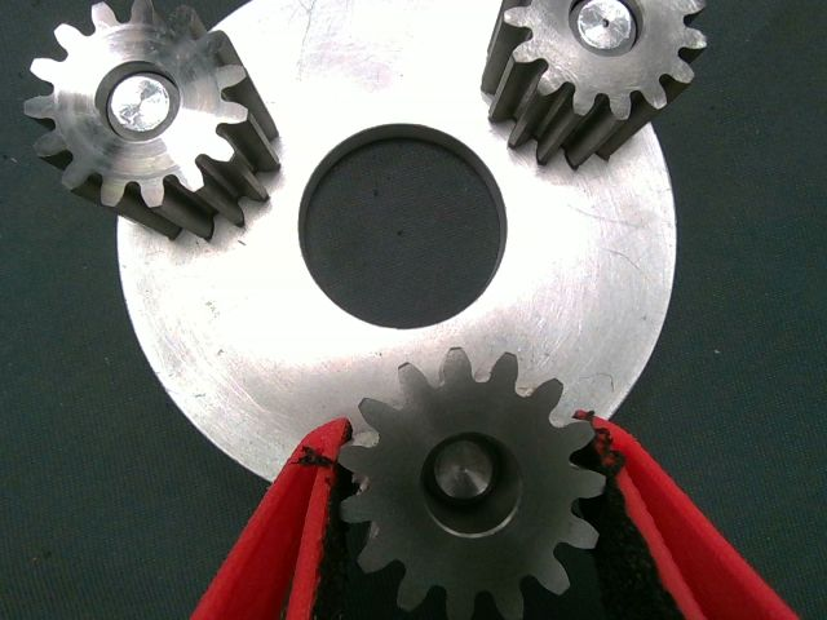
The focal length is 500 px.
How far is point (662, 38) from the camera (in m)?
0.097
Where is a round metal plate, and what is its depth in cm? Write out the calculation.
Pixel: (251, 349)
Endpoints: (120, 264), (664, 166)
Span in the image = √((664 - 120)² + (264 - 166)²) = 553 px
Actual span ≈ 13.4 cm
Depth = focal length × actual span / span in the image = 500 × 13.4 / 553 = 12.1 cm
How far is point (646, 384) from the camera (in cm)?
12.6
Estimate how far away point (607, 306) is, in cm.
12.0
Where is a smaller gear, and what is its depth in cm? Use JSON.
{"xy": [582, 71], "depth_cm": 9.6}
